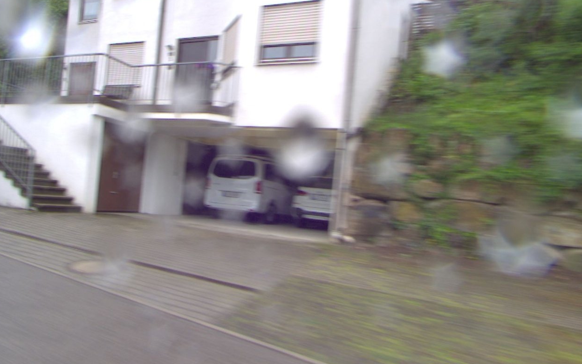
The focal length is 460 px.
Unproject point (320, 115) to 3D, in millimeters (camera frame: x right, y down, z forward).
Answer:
(615, -1357, 9865)

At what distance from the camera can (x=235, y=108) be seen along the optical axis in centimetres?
1059

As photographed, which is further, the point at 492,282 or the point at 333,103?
the point at 333,103

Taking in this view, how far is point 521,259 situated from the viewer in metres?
8.45

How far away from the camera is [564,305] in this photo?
21.0 ft

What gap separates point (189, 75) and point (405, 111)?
523 centimetres

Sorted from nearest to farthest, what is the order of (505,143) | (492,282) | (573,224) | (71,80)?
(492,282), (573,224), (505,143), (71,80)

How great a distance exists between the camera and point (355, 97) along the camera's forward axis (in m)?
9.66

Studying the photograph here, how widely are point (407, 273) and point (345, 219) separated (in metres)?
2.35

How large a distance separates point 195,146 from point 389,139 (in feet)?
24.0

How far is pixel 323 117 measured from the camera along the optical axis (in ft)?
32.4

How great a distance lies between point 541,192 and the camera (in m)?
8.54

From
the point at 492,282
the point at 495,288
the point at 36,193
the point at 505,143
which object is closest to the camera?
the point at 495,288

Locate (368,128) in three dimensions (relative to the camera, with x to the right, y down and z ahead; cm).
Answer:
(166, -111, 1015)

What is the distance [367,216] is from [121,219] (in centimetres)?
552

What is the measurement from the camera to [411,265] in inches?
317

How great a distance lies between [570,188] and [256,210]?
7.48 m

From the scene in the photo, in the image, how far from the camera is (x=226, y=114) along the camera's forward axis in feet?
34.6

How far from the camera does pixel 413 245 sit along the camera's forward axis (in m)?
9.03

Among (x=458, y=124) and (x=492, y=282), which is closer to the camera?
(x=492, y=282)

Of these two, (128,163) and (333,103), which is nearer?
(333,103)

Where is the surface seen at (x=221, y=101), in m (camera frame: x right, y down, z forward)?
(-1.81, -2.01, 11.87)

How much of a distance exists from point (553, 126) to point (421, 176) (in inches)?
96.7
